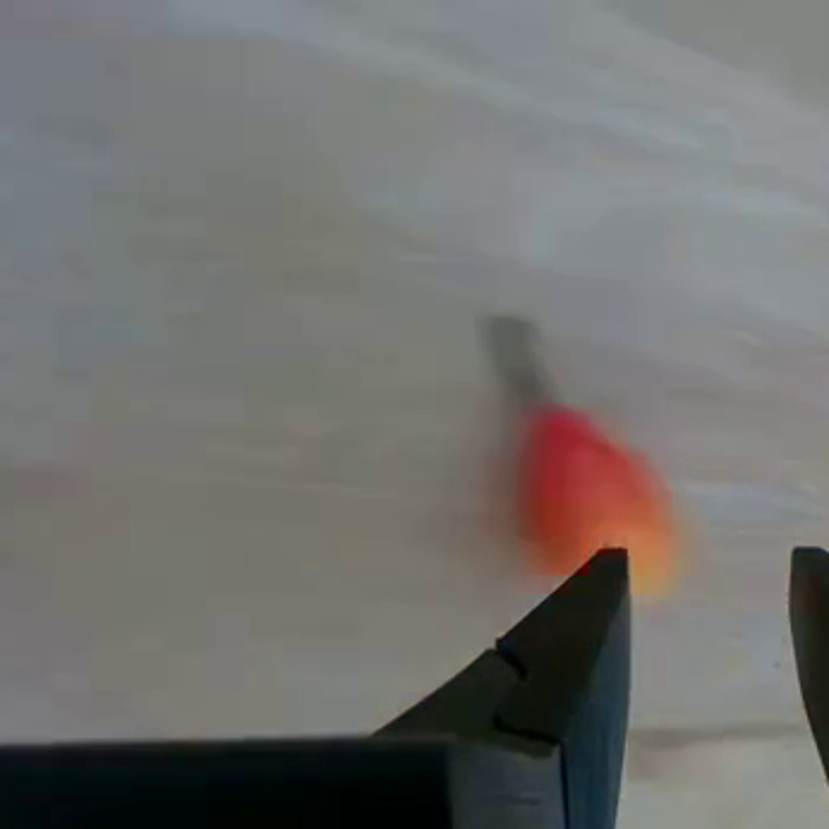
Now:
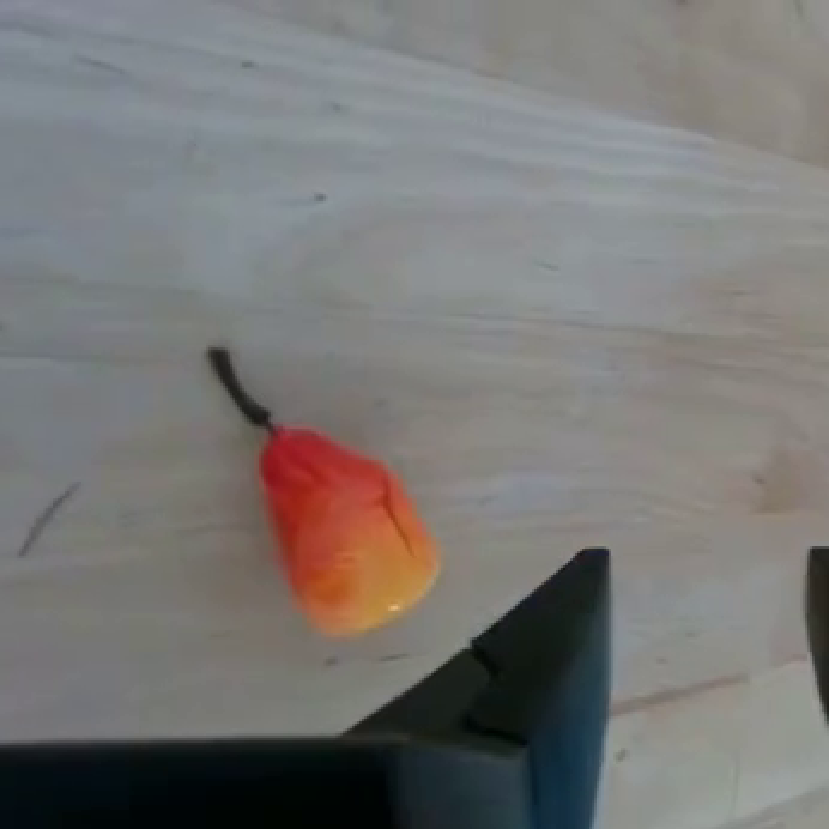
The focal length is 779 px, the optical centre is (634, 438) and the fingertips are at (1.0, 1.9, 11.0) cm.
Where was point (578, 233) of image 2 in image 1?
out of view
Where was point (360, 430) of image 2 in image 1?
[618, 417]
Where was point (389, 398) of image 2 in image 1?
[646, 391]
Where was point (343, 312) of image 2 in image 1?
[629, 304]
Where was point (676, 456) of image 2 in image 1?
out of view
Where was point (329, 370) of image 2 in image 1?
[605, 356]
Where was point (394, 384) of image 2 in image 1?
[656, 379]
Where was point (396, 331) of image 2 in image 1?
[669, 330]
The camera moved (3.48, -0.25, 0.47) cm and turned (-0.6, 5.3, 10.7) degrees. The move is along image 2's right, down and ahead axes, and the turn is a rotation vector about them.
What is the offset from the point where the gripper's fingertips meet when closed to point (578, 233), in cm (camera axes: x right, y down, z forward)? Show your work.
In image 1: out of view, so can't triangulate
Depth: about 17.1 cm
Right of the camera = (x - centre x) * depth / focal length = (578 - 634) * 17.1 / 779 = -1.2 cm
Down from the camera = (y - centre y) * depth / focal length = (233 - 438) * 17.1 / 779 = -4.5 cm
From the fingertips = (right, down, depth) - fingertips = (-1.2, -4.5, 17.1) - (1.0, 1.9, 11.0) = (-2.2, -6.4, 6.1) cm
Between the fingers? no
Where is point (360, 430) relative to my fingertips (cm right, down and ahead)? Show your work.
In image 1: (618, 417)
Lens distortion: small
Without the rotation = (618, 417) rotated by (0.6, -5.3, -10.7) degrees = (542, 419)
Disparity in x = 542 - 360 = 182 px
Pixels from centre = 542 - 634 = -92 px
Depth = (focal length * move right - pixels from centre * move ahead) / disparity = (779 * 3.48 - (-92) * 0.47) / 182 = (2710.92 - (-43.24)) / 182 = 2754.16 / 182 = 15.1 cm
Right of the camera = (x - centre x) * depth / focal length = (360 - 634) * 15.1 / 779 = -5.3 cm
Down from the camera = (y - centre y) * depth / focal length = (430 - 438) * 15.1 / 779 = -0.2 cm
From the fingertips = (right, down, depth) - fingertips = (-5.3, -0.2, 15.1) - (1.0, 1.9, 11.0) = (-6.3, -2.1, 4.1) cm
Between the fingers? no
